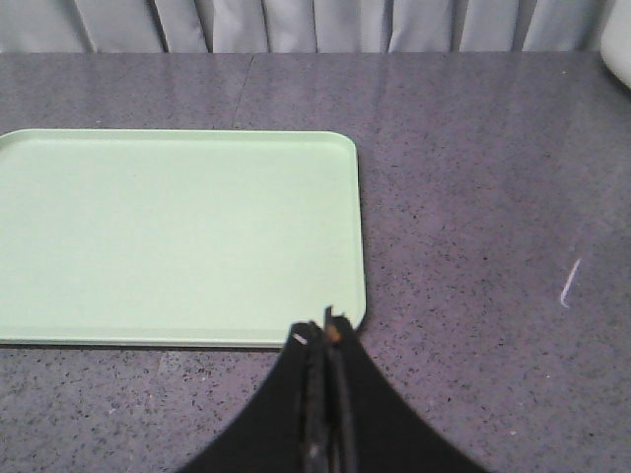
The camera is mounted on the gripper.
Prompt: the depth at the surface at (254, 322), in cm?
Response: 34.2

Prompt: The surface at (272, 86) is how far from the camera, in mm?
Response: 618

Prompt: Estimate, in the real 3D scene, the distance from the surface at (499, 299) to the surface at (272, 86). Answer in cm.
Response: 39.6

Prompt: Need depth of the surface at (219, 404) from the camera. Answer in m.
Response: 0.300

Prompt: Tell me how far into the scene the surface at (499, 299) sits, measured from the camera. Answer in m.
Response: 0.356

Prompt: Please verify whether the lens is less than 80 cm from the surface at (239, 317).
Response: yes

